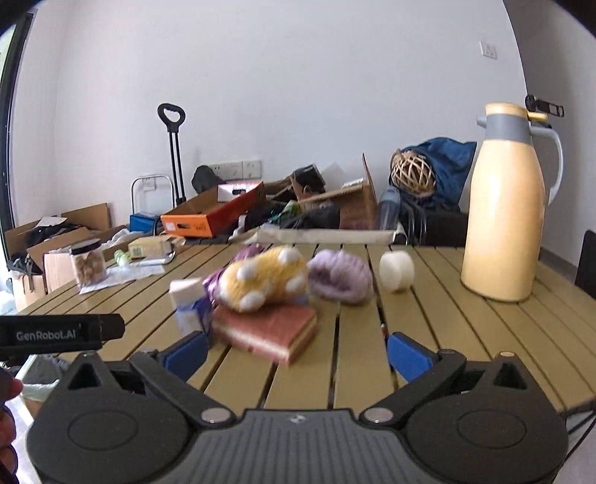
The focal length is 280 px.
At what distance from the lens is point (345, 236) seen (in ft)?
2.337

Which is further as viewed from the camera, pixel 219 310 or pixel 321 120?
pixel 321 120

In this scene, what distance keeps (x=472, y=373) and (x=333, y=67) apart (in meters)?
1.318

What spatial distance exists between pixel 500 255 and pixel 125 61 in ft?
6.303

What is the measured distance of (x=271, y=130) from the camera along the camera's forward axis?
1140 millimetres

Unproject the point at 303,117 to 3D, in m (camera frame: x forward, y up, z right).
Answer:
(1.101, 0.669, 0.018)

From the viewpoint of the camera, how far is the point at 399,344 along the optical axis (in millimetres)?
118

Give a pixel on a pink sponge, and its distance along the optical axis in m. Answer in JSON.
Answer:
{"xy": [266, 330], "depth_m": 0.272}

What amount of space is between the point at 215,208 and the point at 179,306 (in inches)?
33.42

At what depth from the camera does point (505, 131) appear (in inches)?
11.66

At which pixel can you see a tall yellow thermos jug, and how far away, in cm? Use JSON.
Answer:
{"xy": [505, 209], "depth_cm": 32.1}

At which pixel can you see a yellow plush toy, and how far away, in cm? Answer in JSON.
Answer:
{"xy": [263, 277], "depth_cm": 29.0}

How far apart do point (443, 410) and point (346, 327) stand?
11.22 inches

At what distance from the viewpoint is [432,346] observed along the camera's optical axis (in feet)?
0.919

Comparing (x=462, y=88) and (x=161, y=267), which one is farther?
(x=462, y=88)

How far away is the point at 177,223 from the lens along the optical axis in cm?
82.6

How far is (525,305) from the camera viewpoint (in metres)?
0.333

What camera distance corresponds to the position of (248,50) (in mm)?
1003

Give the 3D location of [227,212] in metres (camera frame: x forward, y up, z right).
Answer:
(0.840, 0.177, -0.227)

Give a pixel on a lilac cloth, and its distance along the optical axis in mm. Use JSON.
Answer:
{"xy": [341, 279], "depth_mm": 382}

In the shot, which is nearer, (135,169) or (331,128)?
(331,128)
